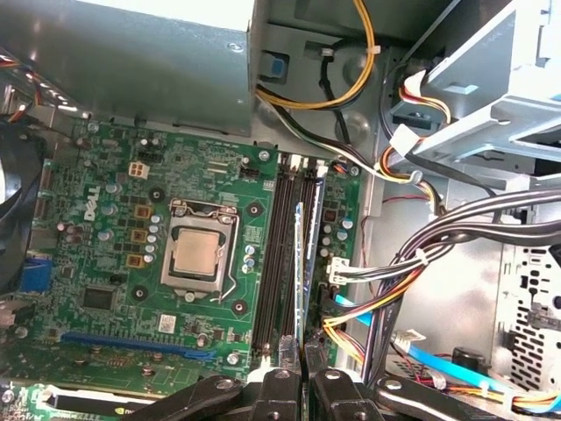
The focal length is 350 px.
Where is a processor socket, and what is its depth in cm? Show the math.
Position in the image: (199, 246)
Opposite edges: (193, 292), (205, 203)
Apparent span = sqrt((205 - 193)^2 + (292 - 203)^2) = 90 px
Real span ≈ 6.8 cm
Depth = focal length * real span / apparent span = 350 * 6.8 / 90 = 26.4 cm
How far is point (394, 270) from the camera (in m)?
0.225
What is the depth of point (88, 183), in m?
0.264
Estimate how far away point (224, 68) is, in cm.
16.8
